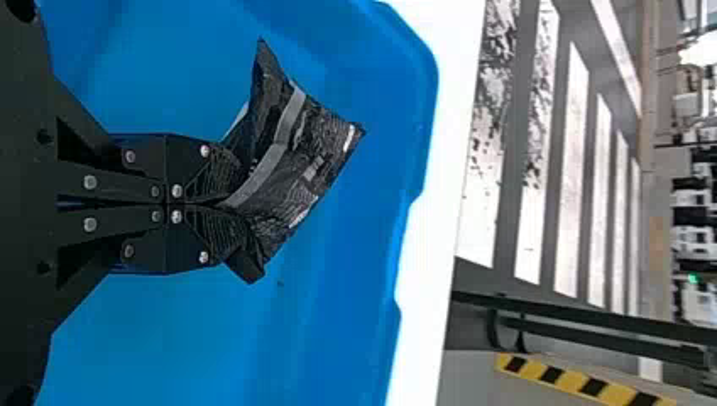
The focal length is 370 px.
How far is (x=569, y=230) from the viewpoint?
309.9 cm

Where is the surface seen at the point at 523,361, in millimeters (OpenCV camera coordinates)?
(871, 877, 1998)

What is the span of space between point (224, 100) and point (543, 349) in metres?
2.94

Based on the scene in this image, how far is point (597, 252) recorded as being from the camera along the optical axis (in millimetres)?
3726

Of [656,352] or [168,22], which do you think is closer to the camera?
[168,22]

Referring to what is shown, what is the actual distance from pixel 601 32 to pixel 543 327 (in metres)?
3.69

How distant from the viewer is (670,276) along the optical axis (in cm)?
634.8

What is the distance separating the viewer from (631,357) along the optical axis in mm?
4676

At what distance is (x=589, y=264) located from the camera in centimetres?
349.3

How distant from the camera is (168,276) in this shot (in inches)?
8.85

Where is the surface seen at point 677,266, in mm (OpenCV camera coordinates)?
(6467, 1348, 7522)

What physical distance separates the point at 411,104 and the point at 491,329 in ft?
6.84

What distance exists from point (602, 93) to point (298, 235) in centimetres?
477.4

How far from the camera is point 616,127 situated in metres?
4.43

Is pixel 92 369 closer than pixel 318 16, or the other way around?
pixel 92 369

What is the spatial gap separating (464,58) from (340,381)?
0.41m

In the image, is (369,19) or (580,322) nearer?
(369,19)

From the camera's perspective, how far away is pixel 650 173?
5.83 m

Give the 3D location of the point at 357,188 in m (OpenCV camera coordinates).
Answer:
(-0.005, -0.010, 0.300)

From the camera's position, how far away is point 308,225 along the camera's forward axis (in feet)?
0.97

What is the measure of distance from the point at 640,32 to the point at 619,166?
2829 mm

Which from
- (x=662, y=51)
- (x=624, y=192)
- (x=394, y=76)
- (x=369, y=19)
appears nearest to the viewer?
(x=369, y=19)

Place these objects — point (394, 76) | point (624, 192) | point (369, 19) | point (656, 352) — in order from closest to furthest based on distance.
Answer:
point (369, 19) → point (394, 76) → point (656, 352) → point (624, 192)
